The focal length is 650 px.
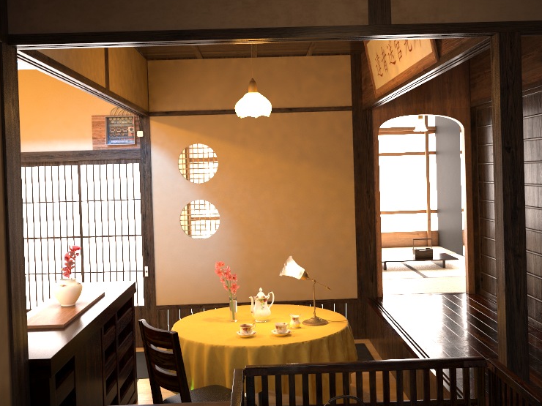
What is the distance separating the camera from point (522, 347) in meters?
3.05

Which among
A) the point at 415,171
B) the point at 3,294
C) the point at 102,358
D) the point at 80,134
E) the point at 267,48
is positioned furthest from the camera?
the point at 415,171

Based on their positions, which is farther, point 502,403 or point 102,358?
point 102,358

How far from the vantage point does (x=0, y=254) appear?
283 centimetres

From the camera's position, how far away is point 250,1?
2.95m

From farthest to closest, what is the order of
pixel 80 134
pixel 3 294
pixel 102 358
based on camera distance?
pixel 80 134, pixel 102 358, pixel 3 294

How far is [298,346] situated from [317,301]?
2.66 meters

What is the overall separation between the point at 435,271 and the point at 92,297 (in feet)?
17.2

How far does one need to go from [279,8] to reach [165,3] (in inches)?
20.6

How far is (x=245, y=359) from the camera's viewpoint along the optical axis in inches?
168

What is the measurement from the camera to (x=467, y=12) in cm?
298

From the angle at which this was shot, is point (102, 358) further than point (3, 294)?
Yes

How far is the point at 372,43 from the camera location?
5637 mm

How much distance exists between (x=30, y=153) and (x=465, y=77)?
467cm

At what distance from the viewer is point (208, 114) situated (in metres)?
6.82

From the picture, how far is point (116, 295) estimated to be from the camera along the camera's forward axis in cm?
469

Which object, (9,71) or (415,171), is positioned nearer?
(9,71)

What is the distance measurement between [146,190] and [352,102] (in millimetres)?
2369

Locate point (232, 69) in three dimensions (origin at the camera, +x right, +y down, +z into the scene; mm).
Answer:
(-406, -1408, 6813)

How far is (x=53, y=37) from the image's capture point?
2.93 metres

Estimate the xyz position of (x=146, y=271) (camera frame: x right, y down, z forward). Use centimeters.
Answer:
(-132, 72, 687)

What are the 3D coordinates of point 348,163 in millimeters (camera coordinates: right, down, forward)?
(822, -421, 6891)

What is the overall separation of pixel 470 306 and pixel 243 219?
8.02 feet
